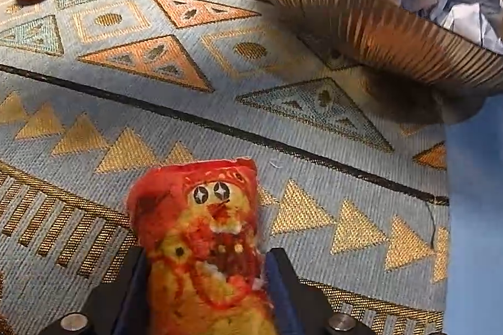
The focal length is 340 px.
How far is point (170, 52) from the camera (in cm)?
19.3
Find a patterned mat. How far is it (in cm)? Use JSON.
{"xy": [67, 88], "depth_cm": 17.7}
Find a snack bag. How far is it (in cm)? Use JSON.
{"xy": [208, 265], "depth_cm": 10.4}
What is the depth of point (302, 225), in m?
0.14
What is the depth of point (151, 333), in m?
0.10
